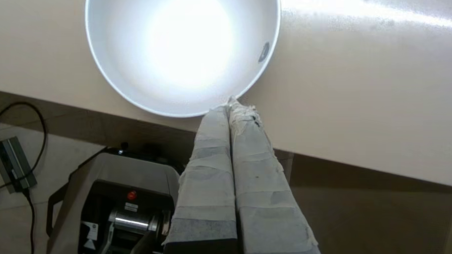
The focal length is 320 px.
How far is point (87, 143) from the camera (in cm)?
129.5
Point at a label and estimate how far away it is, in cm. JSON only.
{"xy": [131, 208], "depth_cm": 105.1}
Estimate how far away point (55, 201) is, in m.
1.101
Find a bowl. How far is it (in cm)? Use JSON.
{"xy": [182, 13], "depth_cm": 22.5}
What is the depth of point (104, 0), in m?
0.195
